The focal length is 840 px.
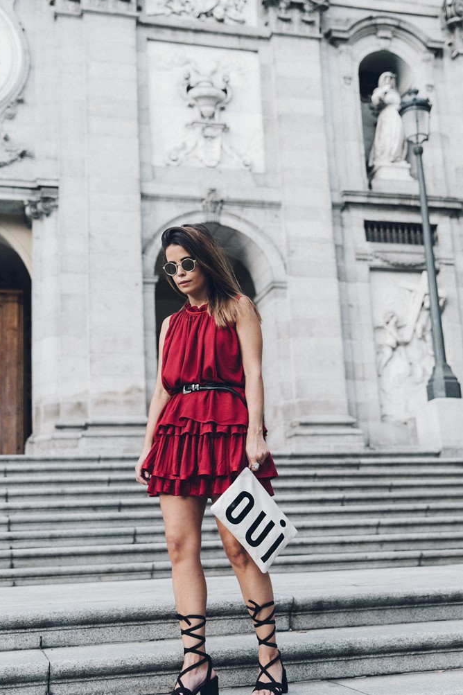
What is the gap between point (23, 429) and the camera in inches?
683

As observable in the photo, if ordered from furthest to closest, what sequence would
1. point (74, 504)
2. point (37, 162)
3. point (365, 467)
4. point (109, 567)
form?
point (37, 162) → point (365, 467) → point (74, 504) → point (109, 567)

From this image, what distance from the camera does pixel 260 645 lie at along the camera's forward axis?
389 centimetres

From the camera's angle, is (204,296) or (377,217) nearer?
(204,296)

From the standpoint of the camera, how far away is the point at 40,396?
14.9 metres

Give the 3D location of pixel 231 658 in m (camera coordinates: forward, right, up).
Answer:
(4.30, 0.00, -1.59)

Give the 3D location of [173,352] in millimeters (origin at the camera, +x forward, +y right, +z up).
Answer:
(4219, -289, -24)

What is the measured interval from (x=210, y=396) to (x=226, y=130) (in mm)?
13365

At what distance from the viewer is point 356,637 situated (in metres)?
4.60

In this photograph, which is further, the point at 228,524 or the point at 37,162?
the point at 37,162

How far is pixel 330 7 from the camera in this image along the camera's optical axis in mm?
17942

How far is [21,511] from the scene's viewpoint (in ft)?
31.8

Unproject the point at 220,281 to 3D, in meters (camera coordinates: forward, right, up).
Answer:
(4.24, -0.05, 0.33)

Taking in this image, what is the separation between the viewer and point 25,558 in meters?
8.27

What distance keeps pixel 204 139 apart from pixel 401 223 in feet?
14.4

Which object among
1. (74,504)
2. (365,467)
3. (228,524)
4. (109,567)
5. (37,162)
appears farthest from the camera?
(37,162)

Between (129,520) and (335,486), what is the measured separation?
3.04 m

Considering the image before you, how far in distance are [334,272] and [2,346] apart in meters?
7.00

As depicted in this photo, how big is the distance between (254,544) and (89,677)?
1120 mm

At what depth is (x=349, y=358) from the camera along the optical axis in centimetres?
1630

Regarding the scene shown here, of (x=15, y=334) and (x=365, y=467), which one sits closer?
(x=365, y=467)

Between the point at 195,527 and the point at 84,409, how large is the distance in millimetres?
10816

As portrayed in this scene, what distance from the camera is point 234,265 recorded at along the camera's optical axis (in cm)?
1795
